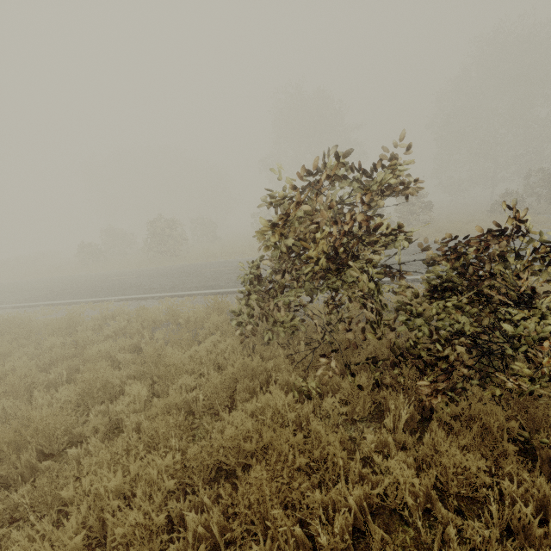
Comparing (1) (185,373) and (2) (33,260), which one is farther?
(2) (33,260)

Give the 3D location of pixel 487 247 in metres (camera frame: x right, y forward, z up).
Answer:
(2.40, 3.11, 0.32)

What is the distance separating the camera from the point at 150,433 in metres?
3.40

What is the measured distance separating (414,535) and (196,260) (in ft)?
63.6

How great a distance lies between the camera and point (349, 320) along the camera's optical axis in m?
4.22

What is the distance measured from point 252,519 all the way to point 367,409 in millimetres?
1919

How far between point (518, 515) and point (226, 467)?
9.03 ft

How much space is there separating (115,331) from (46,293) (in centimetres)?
1000

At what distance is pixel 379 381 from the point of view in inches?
167

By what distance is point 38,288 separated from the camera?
15727mm

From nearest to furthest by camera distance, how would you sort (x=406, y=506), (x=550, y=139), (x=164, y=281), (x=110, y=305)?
(x=406, y=506) → (x=110, y=305) → (x=164, y=281) → (x=550, y=139)

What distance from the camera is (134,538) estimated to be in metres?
2.46

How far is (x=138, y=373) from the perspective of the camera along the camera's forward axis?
5.38 meters

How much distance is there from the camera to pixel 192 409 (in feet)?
14.6

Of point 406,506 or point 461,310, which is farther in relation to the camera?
point 461,310

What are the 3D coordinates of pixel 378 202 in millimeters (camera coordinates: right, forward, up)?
(1493, 3998, 1056)

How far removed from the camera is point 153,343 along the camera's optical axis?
6.42m

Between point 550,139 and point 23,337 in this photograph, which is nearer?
point 23,337

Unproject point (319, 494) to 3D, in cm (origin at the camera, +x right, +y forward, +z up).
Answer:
(43, 266, -211)

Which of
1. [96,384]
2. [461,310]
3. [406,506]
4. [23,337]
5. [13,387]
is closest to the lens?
[406,506]
